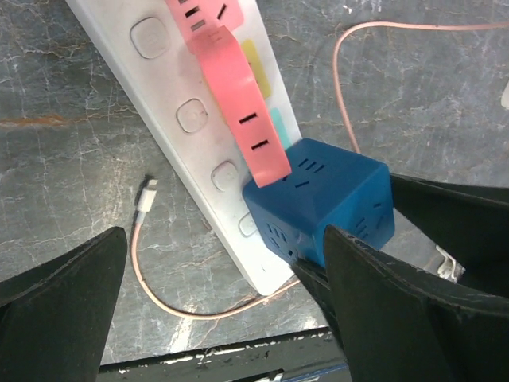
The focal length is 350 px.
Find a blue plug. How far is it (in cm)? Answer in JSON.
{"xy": [332, 192], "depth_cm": 17.6}
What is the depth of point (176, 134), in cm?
17.6
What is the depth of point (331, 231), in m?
0.138
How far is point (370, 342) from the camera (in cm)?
10.1
